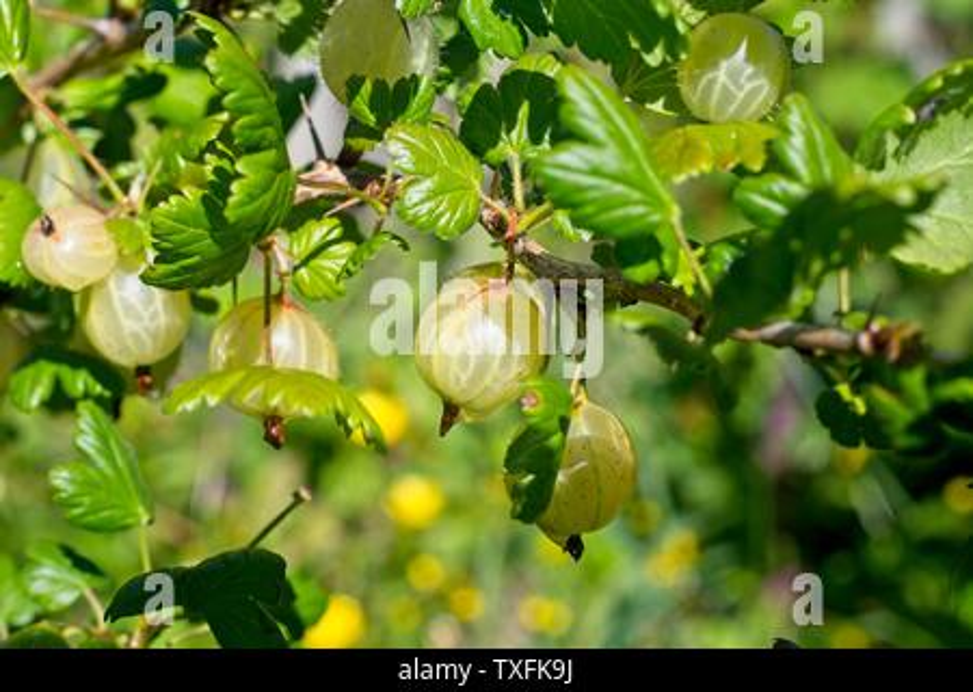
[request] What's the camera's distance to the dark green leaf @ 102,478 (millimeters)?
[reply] 330 mm.
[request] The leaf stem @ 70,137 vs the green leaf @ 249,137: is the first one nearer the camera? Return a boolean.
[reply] False
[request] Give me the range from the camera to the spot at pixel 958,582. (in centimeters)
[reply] 29.0 cm.
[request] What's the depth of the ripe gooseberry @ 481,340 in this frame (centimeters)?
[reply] 27.9 cm.
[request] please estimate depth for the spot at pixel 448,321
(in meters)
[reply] 0.281 m.
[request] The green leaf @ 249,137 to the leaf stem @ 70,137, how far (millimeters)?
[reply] 59 mm.
